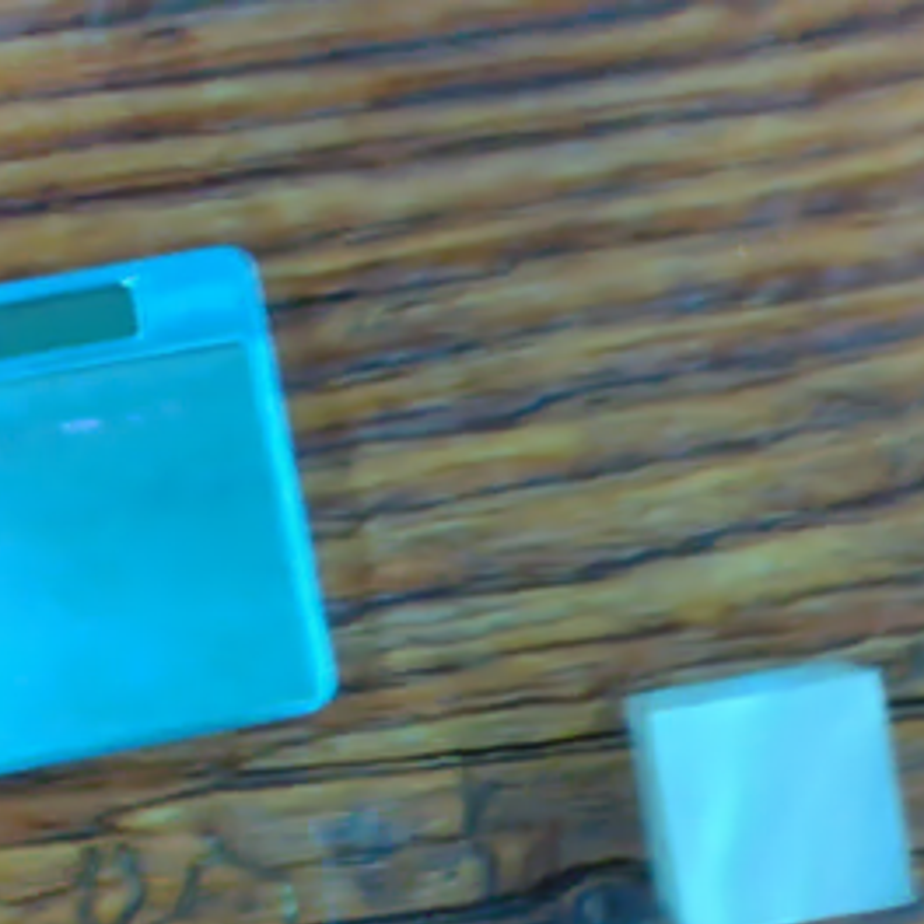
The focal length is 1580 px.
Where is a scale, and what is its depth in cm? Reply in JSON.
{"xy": [71, 400], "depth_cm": 42.0}
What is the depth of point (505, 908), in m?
0.447
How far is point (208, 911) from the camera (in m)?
0.440
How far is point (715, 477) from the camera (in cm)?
44.5
